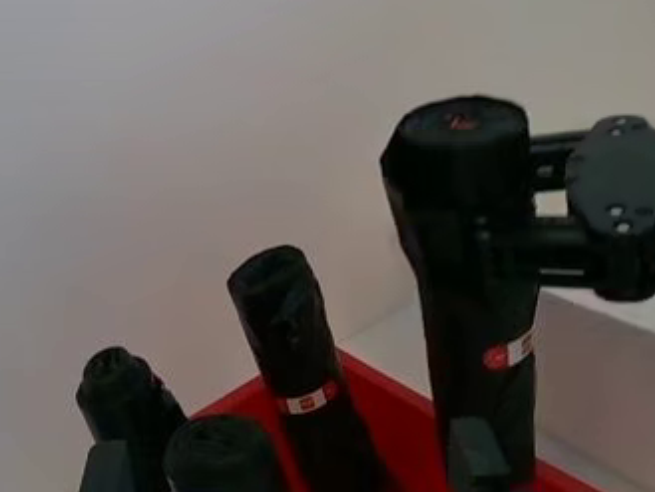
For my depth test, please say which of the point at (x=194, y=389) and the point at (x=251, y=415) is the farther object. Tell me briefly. Farther: the point at (x=194, y=389)
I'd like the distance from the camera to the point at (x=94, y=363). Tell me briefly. 36.4 cm, roughly.
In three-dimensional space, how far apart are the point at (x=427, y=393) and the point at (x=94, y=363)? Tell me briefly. The distance is about 26.9 cm.
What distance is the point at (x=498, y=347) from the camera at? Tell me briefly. Estimated at 29.2 cm.
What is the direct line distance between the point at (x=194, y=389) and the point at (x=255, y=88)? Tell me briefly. Estimated: 22.2 cm.
